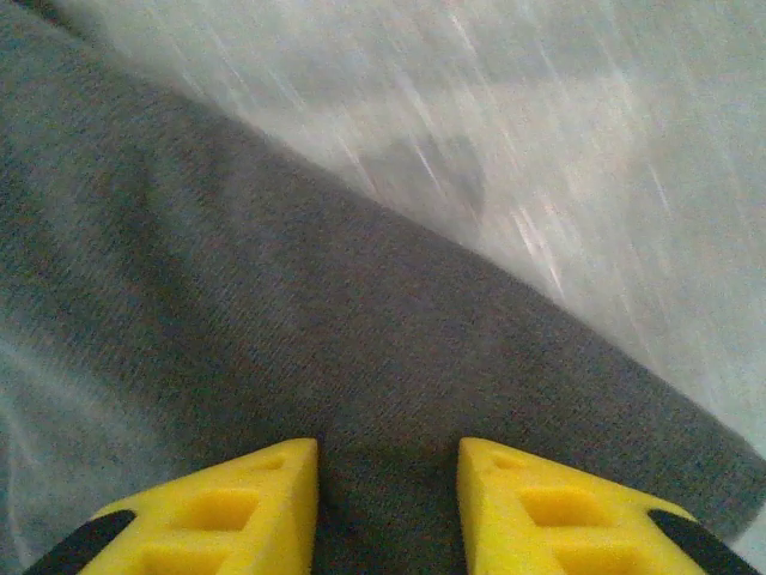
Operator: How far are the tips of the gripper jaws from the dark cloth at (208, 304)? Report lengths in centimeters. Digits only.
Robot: 4.9
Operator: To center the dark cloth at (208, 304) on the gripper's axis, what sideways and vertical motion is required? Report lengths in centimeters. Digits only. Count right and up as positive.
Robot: [-3.7, 2.6]
